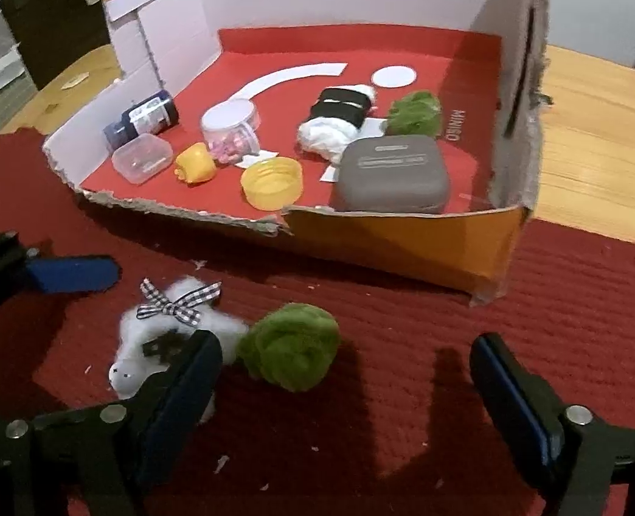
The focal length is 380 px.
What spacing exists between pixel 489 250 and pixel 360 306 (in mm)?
57

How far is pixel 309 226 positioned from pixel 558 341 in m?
0.105

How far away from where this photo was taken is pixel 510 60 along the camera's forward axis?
0.213m

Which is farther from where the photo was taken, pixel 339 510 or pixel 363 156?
pixel 363 156

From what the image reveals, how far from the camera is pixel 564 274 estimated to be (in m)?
0.138

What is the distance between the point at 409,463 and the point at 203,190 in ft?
0.543

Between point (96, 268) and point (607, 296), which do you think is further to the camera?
point (96, 268)

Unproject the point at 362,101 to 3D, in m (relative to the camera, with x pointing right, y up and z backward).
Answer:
(0.025, 0.089, -0.201)

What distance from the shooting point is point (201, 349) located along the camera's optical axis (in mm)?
103

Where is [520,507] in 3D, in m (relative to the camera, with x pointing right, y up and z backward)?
(0.065, -0.085, -0.091)

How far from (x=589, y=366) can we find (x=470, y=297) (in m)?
0.058

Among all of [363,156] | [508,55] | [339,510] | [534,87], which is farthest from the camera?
[508,55]

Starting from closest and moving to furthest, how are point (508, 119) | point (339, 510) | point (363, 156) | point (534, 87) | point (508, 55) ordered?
point (339, 510) < point (534, 87) < point (363, 156) < point (508, 119) < point (508, 55)

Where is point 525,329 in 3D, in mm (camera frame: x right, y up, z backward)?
(80, -29, -128)

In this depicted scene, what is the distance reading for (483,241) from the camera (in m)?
0.107

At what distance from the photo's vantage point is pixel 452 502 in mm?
99

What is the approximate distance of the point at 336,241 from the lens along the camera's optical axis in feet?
0.401

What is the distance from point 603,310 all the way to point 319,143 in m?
0.159

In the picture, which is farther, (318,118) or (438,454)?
(318,118)

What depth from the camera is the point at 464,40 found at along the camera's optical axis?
0.227 metres

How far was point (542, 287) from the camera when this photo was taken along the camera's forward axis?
137 mm

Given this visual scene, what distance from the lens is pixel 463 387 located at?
122 mm

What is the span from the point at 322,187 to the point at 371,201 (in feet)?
0.143
